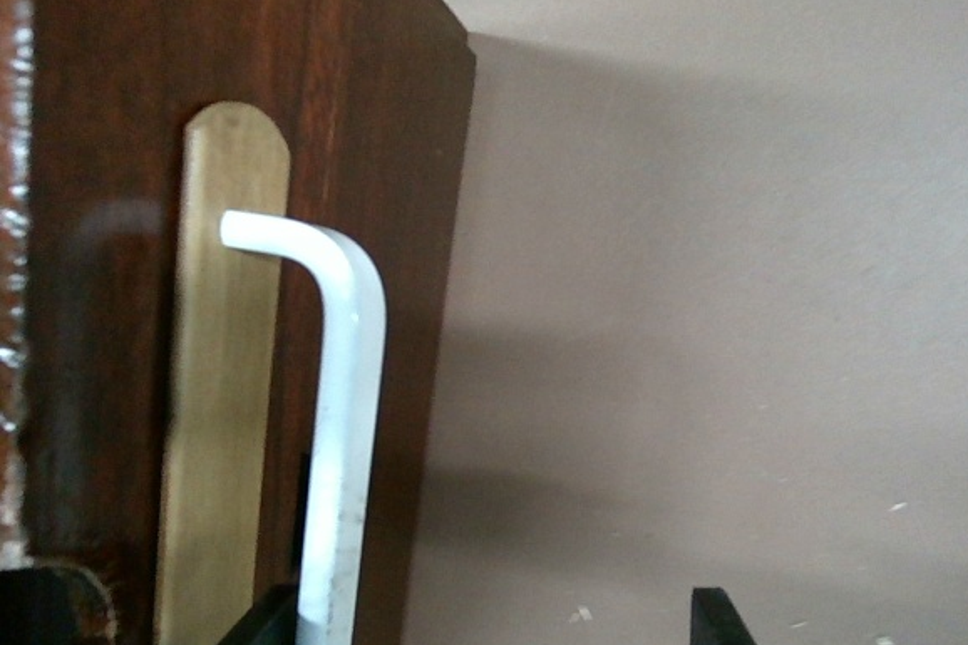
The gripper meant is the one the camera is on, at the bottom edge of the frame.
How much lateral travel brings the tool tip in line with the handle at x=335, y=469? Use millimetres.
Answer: 30 left
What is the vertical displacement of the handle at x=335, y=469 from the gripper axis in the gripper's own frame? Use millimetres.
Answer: 47 up
